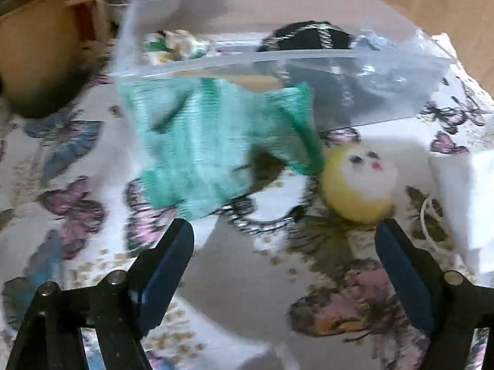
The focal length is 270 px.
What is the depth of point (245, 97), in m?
0.113
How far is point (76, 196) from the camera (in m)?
0.131
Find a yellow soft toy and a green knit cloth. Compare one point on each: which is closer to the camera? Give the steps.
Yellow soft toy: at (357, 183), depth ≈ 13.7 cm
Green knit cloth: at (214, 139), depth ≈ 11.0 cm
Compare the depths: 11.0 < 13.7
Closer: green knit cloth
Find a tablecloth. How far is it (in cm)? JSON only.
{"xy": [64, 175], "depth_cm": 13.6}
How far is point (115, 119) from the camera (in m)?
0.175
